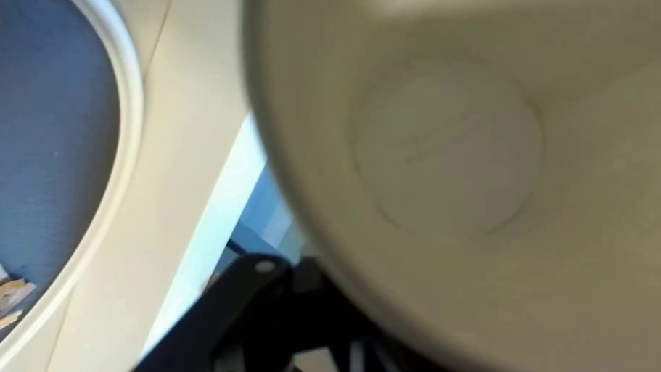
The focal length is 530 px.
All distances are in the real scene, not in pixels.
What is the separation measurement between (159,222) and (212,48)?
0.20m

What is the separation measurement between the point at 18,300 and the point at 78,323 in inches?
6.85

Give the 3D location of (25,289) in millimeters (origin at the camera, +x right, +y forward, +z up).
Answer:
(-264, 477, -90)

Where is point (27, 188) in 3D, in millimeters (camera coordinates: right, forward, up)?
(-224, 405, -2)

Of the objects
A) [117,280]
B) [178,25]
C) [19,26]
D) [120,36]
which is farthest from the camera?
[117,280]

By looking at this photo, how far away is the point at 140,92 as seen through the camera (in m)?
0.44

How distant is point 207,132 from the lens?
49.9 cm

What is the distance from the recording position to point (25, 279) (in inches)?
18.64

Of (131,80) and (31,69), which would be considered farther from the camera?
(131,80)

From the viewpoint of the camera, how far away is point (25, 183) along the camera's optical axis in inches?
15.73

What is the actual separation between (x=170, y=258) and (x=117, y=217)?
70mm

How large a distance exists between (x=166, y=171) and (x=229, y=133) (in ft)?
0.27

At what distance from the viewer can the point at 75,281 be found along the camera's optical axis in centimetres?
56.9

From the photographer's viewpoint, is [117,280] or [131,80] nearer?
[131,80]

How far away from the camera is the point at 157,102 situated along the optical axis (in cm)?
49.4

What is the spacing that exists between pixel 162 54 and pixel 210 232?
204 millimetres

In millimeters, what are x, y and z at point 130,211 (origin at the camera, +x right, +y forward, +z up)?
(-206, 560, -26)

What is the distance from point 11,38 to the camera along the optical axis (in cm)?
30.9

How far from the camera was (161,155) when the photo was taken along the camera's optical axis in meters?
0.52

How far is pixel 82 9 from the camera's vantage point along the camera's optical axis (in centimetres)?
33.3

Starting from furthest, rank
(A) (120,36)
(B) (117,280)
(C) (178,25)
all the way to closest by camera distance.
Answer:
1. (B) (117,280)
2. (C) (178,25)
3. (A) (120,36)

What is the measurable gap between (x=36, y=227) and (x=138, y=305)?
0.19 meters
